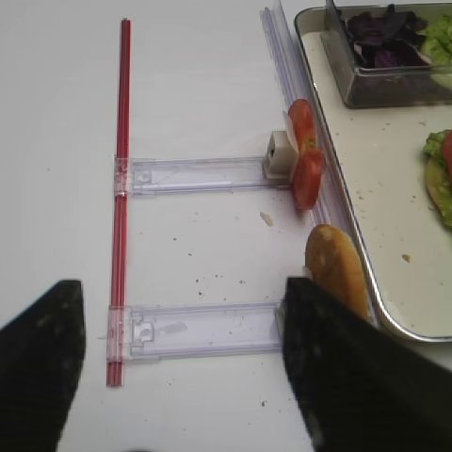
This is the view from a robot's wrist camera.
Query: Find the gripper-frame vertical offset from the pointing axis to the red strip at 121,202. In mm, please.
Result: 73 mm down
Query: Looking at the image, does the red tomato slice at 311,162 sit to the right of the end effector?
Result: yep
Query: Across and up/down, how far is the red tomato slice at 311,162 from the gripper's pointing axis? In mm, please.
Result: 99 mm to the right and 28 mm down
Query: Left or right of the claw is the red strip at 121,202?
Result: left
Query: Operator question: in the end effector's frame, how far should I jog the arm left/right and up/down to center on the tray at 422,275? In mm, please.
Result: 184 mm to the right and 109 mm down
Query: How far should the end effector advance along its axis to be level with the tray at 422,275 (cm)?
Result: 20.5 cm
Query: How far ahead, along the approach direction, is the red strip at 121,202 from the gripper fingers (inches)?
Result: 10.4 in
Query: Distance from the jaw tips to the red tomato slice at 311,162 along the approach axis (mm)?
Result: 232 mm
